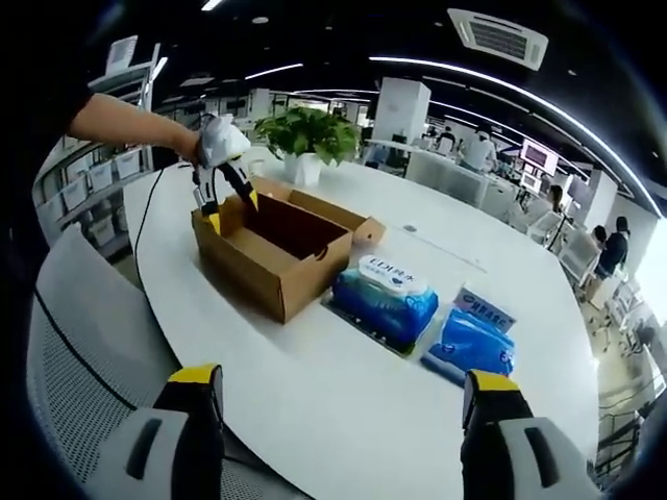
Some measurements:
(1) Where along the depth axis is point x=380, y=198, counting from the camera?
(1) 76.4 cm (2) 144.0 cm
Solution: 1
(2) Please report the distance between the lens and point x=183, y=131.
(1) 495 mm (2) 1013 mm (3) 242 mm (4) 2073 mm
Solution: 3
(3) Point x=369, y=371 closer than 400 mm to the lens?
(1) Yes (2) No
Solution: 1
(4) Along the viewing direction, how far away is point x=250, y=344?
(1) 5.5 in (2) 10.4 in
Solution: 2
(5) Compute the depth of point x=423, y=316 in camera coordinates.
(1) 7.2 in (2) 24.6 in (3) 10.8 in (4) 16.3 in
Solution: 3
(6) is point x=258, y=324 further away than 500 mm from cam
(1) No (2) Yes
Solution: 1
